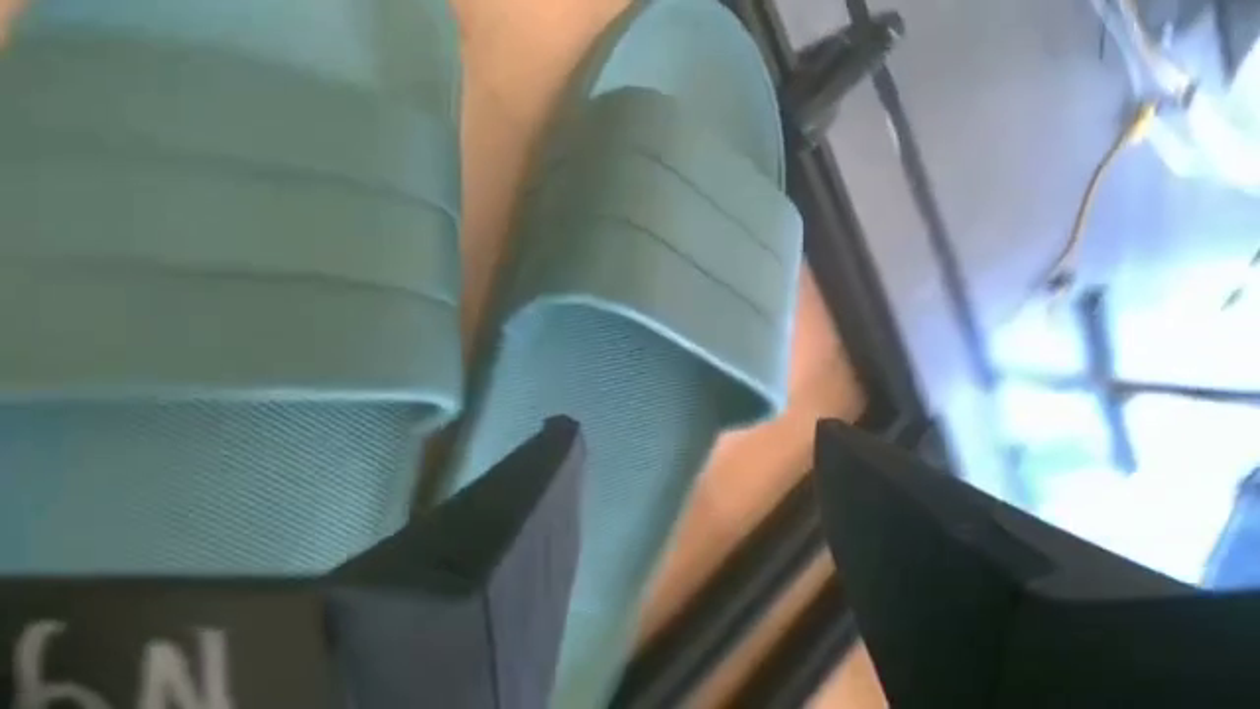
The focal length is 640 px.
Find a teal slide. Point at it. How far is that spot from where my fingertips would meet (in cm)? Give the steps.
Where the fingertips would meet: at (693, 463), depth ≈ 10.9 cm
Teal slide: at (644, 294), depth ≈ 18.0 cm
Forward = object depth - fingertip depth = 18.0 - 10.9 = 7.1 cm
Right of the fingertips ≈ -0.7 cm
Down from the fingertips ≈ -3.6 cm
Total distance = √(forward² + right² + down²) = √(7.1² + (-0.7)² + (-3.6)²) = 8.0 cm
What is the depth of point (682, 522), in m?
0.279
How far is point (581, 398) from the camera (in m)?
0.218
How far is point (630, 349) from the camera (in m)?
0.226
